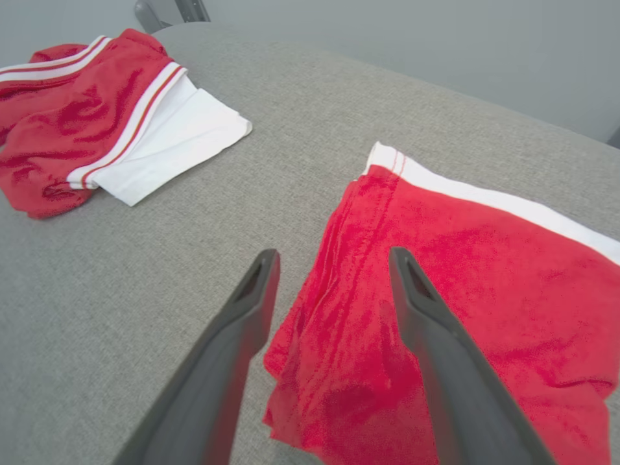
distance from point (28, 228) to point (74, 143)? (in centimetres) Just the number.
8.4
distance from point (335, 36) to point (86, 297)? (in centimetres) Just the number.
65.0
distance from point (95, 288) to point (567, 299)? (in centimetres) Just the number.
28.7
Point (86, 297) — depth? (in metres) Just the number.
0.233
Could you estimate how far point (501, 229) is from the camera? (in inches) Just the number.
5.8
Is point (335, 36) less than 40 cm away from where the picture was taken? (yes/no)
No.
